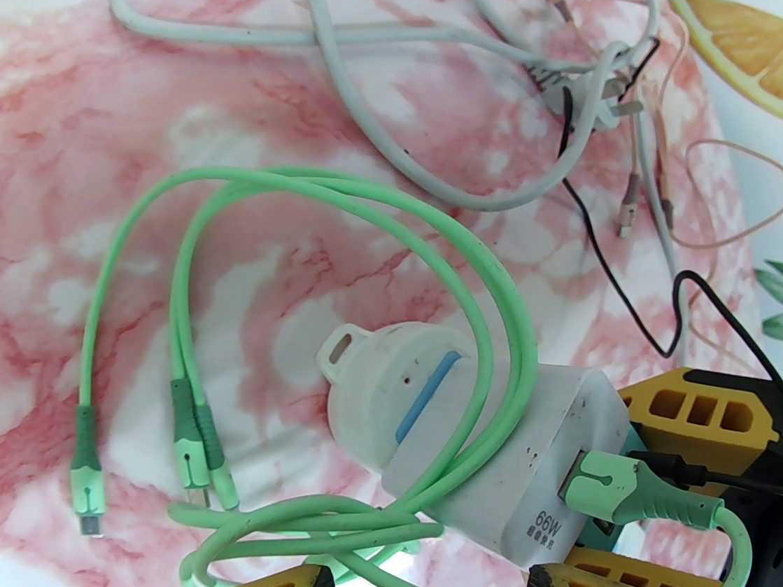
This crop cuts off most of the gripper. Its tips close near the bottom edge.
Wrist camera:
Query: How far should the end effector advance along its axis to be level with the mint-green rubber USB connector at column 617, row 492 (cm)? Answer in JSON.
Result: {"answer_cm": 0.5}
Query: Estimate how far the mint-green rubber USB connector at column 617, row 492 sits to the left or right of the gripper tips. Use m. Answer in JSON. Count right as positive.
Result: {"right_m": 0.046}
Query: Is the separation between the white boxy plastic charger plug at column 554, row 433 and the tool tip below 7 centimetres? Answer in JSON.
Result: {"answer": true}
